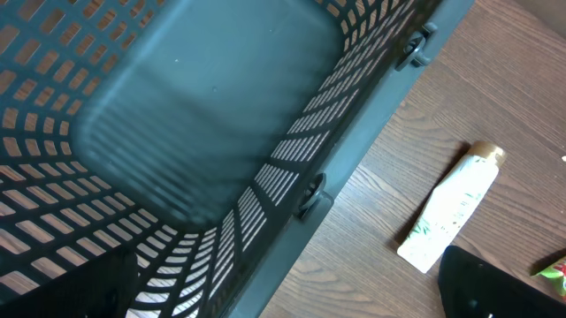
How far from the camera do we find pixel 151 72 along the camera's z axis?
378 millimetres

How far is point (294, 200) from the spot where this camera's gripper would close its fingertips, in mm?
64

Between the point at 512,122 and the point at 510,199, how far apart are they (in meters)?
0.125

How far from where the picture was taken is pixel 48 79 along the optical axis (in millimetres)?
295

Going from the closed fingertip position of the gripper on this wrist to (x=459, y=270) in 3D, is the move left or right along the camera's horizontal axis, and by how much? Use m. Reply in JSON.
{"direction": "right", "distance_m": 0.052}

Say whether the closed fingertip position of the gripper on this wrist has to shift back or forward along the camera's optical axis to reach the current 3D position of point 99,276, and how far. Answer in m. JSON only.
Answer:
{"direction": "back", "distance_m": 0.022}

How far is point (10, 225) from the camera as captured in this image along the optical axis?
201 mm

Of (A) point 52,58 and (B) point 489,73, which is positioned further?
(B) point 489,73

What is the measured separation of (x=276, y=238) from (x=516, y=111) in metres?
0.512

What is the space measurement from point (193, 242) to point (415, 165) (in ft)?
1.113

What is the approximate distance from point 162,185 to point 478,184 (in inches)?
17.53

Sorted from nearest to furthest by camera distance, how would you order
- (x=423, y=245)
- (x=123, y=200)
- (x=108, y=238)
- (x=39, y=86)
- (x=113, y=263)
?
(x=113, y=263), (x=108, y=238), (x=39, y=86), (x=123, y=200), (x=423, y=245)

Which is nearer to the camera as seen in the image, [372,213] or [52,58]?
[52,58]

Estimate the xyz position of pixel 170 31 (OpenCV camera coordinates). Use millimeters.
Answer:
(-154, -172, 381)

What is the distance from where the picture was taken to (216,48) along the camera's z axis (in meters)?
0.387

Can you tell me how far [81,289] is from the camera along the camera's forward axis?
68mm

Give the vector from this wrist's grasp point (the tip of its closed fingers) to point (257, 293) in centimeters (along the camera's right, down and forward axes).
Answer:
(-1.2, 3.1, 4.2)

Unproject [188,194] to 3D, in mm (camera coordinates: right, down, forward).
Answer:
(-127, 46, 377)

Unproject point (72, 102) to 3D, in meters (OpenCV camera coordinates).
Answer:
(-0.254, -0.068, 0.339)

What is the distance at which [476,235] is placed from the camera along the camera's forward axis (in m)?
0.451

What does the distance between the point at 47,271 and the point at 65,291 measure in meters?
0.165

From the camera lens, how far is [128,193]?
36.3 centimetres

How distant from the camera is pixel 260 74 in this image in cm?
39.1

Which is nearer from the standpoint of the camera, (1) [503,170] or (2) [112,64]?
(2) [112,64]

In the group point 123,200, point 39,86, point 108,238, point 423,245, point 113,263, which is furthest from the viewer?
point 423,245

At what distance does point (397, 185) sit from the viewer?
0.440 metres

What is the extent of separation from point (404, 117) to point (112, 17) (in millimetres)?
410
